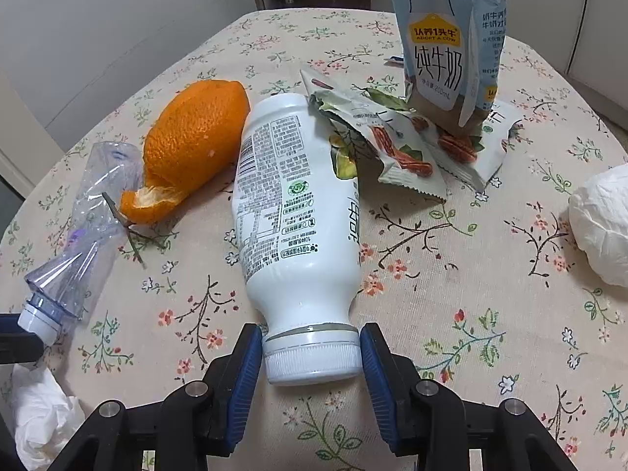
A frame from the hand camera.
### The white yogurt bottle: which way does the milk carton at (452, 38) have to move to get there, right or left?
left

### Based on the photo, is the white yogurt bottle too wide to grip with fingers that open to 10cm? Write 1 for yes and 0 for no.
0

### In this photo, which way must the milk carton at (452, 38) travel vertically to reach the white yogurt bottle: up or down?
down

